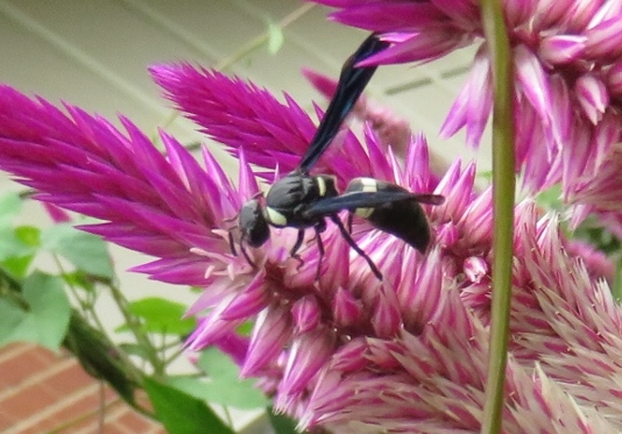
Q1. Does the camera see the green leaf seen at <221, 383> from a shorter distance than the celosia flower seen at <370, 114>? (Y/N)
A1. N

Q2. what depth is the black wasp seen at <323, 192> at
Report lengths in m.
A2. 0.128 m

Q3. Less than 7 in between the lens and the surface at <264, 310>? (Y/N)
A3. Y

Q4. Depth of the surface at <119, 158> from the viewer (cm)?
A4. 12.3 cm

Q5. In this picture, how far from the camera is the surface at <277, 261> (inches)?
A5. 5.0 in

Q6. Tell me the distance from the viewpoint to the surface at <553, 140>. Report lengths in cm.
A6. 11.5 cm

